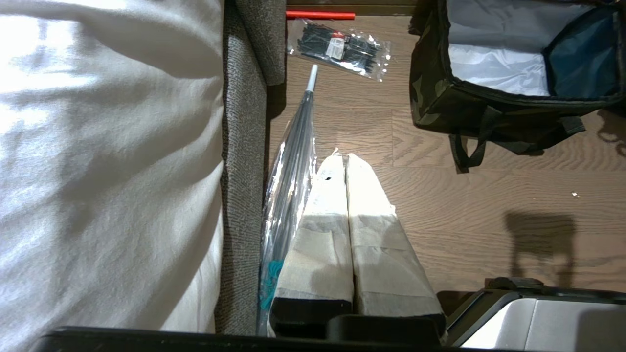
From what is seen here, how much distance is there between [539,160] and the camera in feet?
2.214

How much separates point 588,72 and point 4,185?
2.702 ft

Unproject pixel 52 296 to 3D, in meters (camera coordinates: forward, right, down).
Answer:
(0.137, -0.114, 0.052)

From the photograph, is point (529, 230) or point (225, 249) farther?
point (529, 230)

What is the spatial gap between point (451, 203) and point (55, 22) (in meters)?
0.688

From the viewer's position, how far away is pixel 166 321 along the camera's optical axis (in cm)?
21.8

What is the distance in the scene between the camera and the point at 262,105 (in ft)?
1.835

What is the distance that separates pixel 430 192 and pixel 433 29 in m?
0.329

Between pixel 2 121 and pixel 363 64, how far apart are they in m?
0.709

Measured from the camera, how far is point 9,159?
125 mm

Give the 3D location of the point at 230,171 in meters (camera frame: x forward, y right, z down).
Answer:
(0.370, -0.095, -0.010)

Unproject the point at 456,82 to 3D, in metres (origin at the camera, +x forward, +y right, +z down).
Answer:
(0.536, 0.248, -0.166)

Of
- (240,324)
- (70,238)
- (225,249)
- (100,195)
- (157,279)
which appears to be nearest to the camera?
(70,238)

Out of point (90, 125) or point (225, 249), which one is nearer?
point (90, 125)

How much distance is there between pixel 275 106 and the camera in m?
0.734

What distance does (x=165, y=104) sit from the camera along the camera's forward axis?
221 mm

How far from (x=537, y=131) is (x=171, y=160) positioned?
691mm

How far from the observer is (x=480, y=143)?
1.973 feet

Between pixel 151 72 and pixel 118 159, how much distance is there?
6.6cm

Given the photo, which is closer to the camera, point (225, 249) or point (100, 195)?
point (100, 195)

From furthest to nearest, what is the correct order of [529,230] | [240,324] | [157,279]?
[529,230] > [240,324] > [157,279]

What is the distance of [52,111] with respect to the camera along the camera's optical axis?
0.459 feet

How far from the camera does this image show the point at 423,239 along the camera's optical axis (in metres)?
0.669
